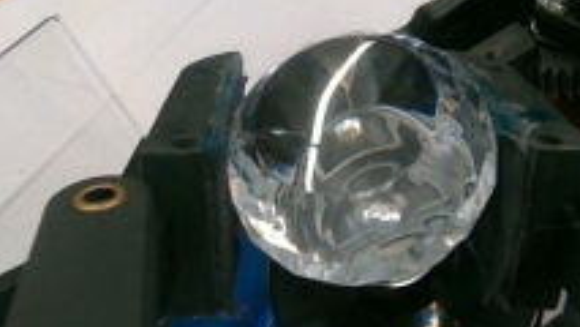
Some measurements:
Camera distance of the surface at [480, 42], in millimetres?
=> About 156 mm from the camera.
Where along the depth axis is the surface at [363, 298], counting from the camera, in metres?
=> Looks like 0.106 m.
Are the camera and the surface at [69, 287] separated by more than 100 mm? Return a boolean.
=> False
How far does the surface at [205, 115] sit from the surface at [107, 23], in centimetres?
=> ~34.2 cm
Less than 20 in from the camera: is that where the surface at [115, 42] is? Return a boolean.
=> True
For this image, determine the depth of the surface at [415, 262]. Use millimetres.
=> I'd say 84 mm.
